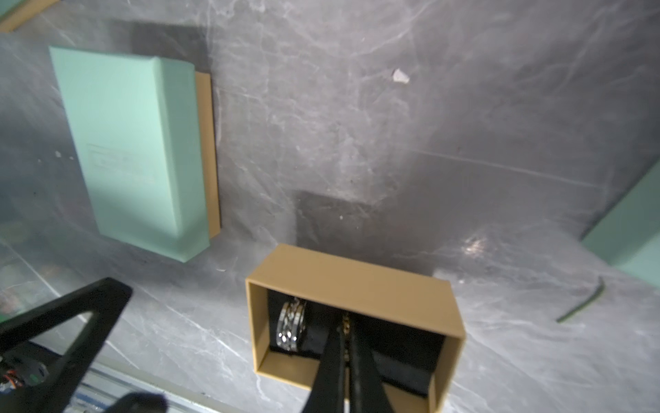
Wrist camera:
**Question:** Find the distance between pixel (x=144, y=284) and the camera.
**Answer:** The estimated depth of pixel (x=144, y=284) from the camera is 16.8 cm.

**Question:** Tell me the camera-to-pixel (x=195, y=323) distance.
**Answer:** The distance from the camera to pixel (x=195, y=323) is 16.7 cm.

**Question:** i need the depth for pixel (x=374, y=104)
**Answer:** In this image, the depth of pixel (x=374, y=104) is roughly 9.3 cm.

